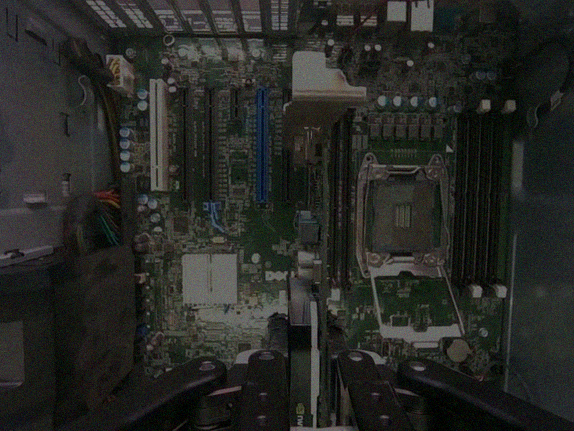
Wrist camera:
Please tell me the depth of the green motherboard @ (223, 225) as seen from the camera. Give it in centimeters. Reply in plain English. The green motherboard @ (223, 225) is at a depth of 29.0 cm.
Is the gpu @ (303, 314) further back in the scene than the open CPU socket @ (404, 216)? Nope
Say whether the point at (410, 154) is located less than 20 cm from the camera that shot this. Nope
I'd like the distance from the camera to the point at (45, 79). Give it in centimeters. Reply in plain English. The z-distance from the camera to the point at (45, 79) is 20.6 cm.
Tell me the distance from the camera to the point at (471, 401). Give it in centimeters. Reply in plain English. The distance between the lens and the point at (471, 401) is 8.4 cm.
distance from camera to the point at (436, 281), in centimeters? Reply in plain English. The distance from the camera to the point at (436, 281) comes out to 29.7 cm.
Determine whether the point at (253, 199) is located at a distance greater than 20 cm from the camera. Yep
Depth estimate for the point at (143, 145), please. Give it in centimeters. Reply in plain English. Looking through the camera, the point at (143, 145) is about 28.4 cm away.
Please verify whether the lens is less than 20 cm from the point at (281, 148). Nope
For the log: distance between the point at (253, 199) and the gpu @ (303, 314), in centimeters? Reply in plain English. In the real scene, the point at (253, 199) and the gpu @ (303, 314) are separated by 16.5 cm, point to point.
